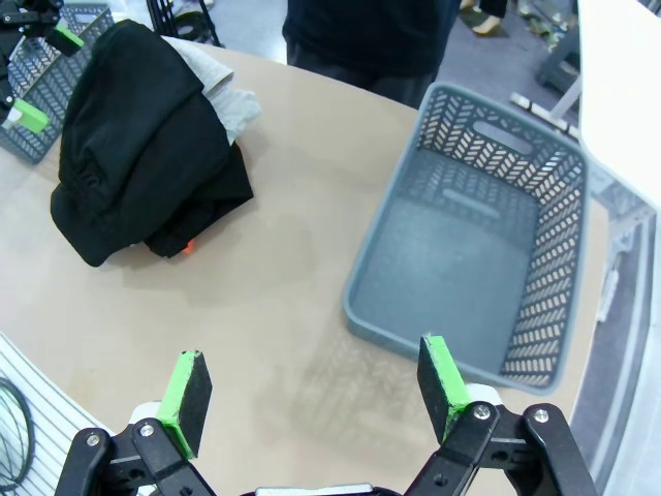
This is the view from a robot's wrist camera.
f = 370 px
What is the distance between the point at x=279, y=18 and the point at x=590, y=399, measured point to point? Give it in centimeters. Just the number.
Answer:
247.9
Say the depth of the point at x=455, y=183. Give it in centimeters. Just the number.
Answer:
49.2
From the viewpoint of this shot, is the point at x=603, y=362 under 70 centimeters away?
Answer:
No.
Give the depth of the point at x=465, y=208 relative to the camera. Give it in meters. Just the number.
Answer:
0.480
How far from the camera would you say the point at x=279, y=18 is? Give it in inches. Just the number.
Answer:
72.7
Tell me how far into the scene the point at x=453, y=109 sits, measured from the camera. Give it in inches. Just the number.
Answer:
16.6
